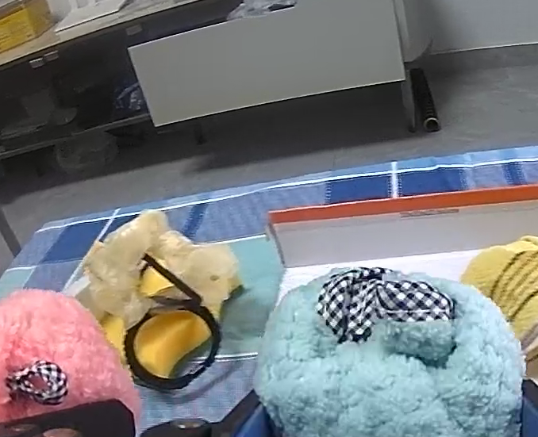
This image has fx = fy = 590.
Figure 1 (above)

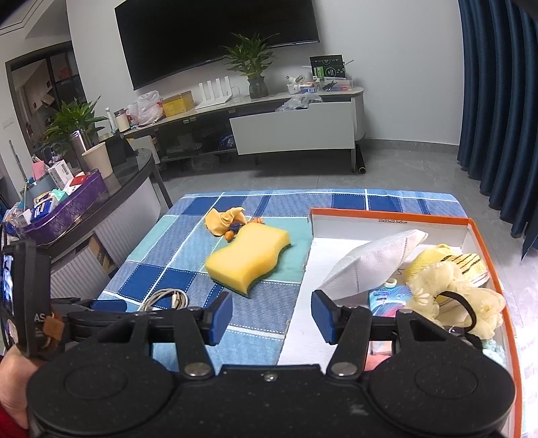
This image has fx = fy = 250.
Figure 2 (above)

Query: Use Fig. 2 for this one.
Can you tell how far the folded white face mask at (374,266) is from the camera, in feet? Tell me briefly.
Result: Depth: 0.7 feet.
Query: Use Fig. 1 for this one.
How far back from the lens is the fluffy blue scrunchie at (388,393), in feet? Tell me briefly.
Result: It's roughly 0.4 feet from the lens.
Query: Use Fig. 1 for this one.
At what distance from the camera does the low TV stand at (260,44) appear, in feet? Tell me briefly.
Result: 4.2 feet.
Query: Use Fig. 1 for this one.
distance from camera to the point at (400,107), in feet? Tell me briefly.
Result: I'd say 5.1 feet.
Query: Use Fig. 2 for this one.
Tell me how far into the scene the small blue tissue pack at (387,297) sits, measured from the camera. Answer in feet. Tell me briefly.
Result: 0.7 feet.
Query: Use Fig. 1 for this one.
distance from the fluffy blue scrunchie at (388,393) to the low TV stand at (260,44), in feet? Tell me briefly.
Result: ~4.0 feet
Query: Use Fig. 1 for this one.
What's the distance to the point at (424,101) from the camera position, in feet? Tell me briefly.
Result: Its depth is about 4.9 feet.
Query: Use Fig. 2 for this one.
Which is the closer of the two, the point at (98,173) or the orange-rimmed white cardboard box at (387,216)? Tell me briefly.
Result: The orange-rimmed white cardboard box at (387,216) is closer to the camera.
